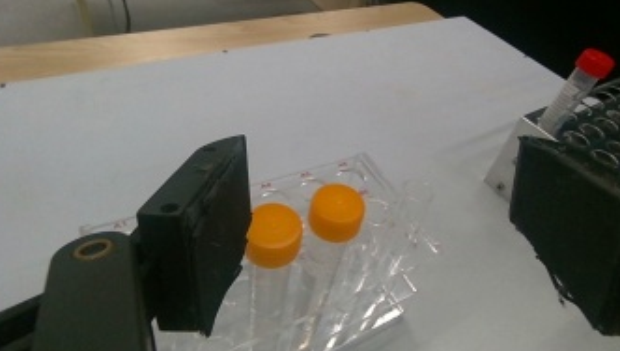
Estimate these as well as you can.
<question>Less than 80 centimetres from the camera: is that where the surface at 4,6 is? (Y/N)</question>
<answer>N</answer>
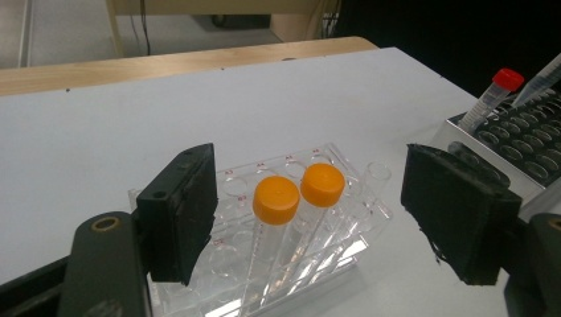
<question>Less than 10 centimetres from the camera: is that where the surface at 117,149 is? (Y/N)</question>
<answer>N</answer>
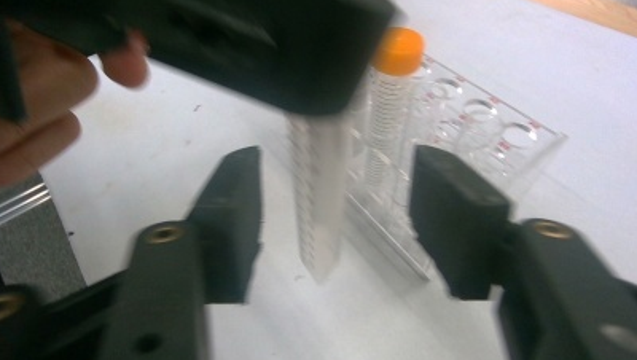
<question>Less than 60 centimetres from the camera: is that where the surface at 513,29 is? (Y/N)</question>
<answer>Y</answer>
